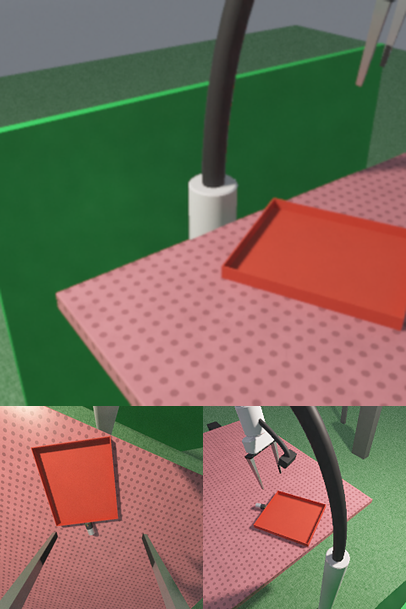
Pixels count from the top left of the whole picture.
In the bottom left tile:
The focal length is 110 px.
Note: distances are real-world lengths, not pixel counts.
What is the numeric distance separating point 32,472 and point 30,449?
6.5 cm

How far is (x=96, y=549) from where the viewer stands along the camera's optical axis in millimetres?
460

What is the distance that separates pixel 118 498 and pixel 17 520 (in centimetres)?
38.2

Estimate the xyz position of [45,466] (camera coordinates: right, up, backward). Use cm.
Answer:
(-17.1, 12.6, -34.5)

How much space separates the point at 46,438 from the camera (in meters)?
0.320

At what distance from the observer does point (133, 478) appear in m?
0.356

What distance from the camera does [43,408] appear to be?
29.7cm

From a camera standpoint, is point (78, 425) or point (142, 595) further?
point (142, 595)

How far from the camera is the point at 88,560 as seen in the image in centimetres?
48.3

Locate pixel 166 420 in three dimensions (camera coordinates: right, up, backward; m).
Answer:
(0.451, 0.597, -0.745)

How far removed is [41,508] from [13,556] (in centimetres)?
27.1

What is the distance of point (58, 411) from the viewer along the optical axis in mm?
1048

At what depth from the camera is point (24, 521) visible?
0.417 metres

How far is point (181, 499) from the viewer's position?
37.8 centimetres

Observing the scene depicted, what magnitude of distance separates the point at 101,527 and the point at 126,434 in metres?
1.094

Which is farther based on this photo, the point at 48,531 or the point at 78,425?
the point at 48,531
